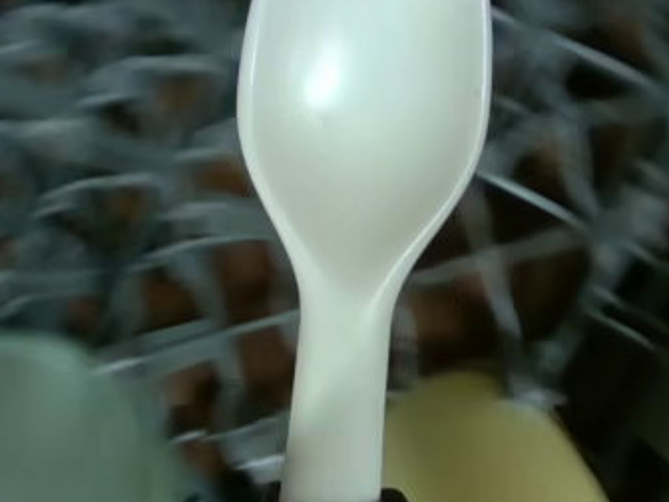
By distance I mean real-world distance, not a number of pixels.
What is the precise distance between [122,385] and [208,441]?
0.226 feet

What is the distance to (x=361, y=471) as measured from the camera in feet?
0.267

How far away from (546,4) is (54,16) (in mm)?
199

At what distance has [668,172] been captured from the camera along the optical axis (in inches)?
9.04

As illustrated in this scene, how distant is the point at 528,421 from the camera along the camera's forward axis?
0.197 m

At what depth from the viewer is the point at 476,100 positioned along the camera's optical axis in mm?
99

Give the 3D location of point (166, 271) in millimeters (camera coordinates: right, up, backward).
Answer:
(-72, -9, -275)

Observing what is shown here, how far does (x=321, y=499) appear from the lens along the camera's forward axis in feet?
0.266

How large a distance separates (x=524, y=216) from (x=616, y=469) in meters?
0.096

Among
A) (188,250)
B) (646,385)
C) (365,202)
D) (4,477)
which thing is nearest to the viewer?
(365,202)

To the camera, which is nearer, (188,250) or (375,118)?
(375,118)

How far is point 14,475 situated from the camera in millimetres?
187

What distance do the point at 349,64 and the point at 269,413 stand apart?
19.2 cm

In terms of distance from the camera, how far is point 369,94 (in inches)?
3.91

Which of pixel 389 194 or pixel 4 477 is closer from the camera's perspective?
pixel 389 194

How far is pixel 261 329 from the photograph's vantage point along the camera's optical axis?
0.868 ft

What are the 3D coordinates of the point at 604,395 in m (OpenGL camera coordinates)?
(0.098, -0.053, -0.235)

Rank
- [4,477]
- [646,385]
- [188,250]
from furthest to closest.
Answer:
[188,250] → [646,385] → [4,477]

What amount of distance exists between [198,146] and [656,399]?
0.196 metres

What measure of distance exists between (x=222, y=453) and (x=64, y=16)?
197 millimetres

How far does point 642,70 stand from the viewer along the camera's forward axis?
23.2 cm

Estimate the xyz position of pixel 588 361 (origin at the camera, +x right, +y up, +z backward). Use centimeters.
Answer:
(9.3, -4.1, -23.6)

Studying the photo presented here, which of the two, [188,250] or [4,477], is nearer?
[4,477]
